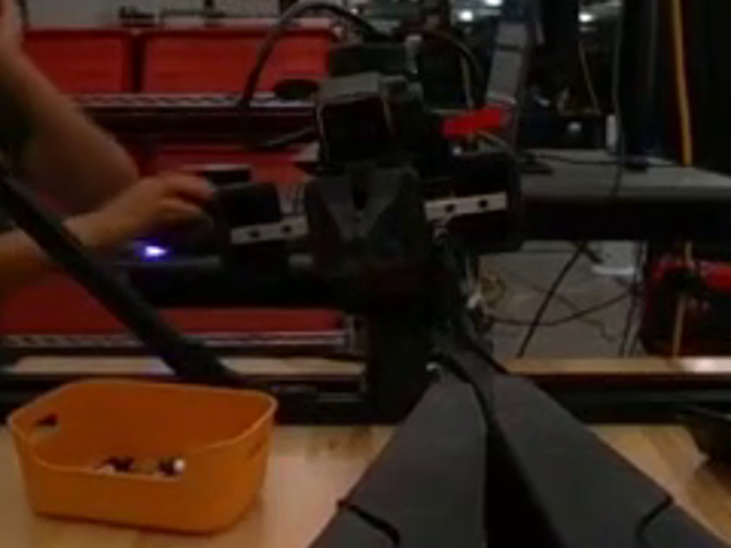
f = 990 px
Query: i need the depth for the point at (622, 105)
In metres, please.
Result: 1.440m
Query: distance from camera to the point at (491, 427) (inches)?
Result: 3.6in
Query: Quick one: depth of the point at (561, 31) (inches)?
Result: 43.3in
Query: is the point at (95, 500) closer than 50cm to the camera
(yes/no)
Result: no
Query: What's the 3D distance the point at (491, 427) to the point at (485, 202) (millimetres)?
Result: 529mm
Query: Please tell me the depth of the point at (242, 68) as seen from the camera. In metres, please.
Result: 2.656m
